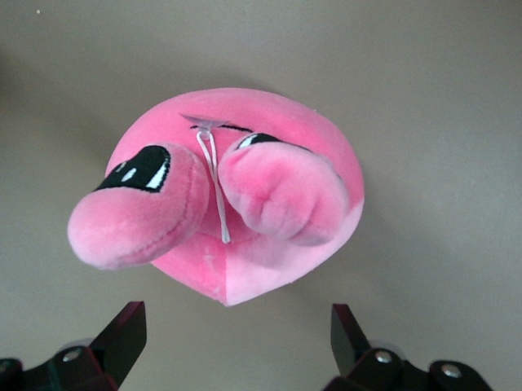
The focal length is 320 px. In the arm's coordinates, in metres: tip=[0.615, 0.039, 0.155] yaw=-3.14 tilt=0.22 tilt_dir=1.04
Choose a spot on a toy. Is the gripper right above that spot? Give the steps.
Toy: at (232, 191)
Going straight down, the gripper lands at: (247, 290)
Offset right in the picture: about 0.001 m
Offset up in the picture: about 0.071 m
Picture right, in the arm's axes = (cos(yaw), sin(yaw)) = (cos(-3.14), sin(-3.14)) = (-1.000, -0.002)
Picture up, in the arm's axes = (-sin(yaw), cos(yaw)) = (0.002, -1.000)
Move = offset right * picture right + offset up * picture up = 0.001 * (-1.000, -0.002) + 0.071 * (0.002, -1.000) = (-0.001, -0.071) m
New position = tip + move = (0.615, 0.039) + (-0.001, -0.071) = (0.614, -0.032) m
Length of the move = sqrt((-0.001)^2 + (-0.071)^2) = 0.071 m
Lined up (within 0.02 m)? 0.071 >= 0.02, so no
